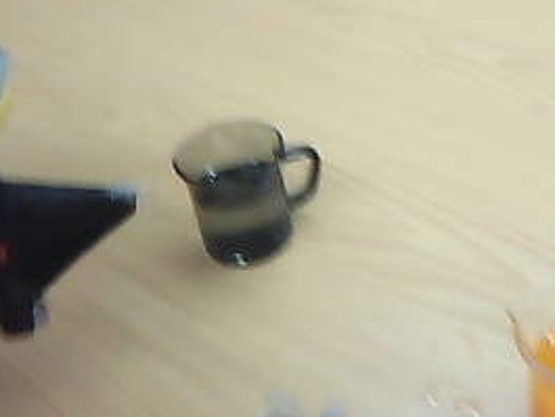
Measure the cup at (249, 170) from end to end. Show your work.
Physical size: about 7.6 cm
Opposite edges: (230, 121), (280, 248)
Size in the image = sqrt((280 - 230)^2 + (248 - 121)^2) = 136 px
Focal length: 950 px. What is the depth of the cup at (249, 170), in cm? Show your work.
Depth = focal length * physical size / size in the image = 950 * 7.6 / 136 = 53.1 cm
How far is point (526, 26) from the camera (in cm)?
70.5
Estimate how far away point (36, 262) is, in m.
0.434
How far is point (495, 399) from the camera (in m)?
0.424
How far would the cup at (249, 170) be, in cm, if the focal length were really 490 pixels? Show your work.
Depth = focal length * physical size / size in the image = 490 * 7.6 / 136 = 27.4 cm
